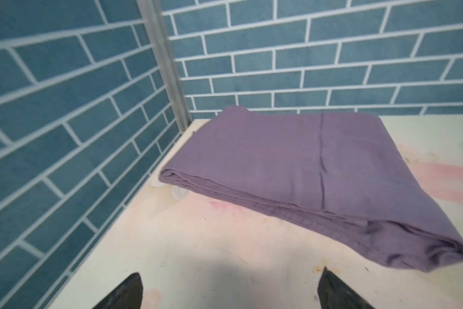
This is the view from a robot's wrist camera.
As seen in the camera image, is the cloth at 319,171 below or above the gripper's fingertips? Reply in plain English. The cloth at 319,171 appears above the gripper's fingertips in the camera image.
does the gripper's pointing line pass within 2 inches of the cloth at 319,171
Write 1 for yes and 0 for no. 0
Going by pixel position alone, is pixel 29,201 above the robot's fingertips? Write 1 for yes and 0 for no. 1.
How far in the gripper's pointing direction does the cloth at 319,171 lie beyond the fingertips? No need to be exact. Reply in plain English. The gripper's remaining advance to be level with the cloth at 319,171 is 7 inches.
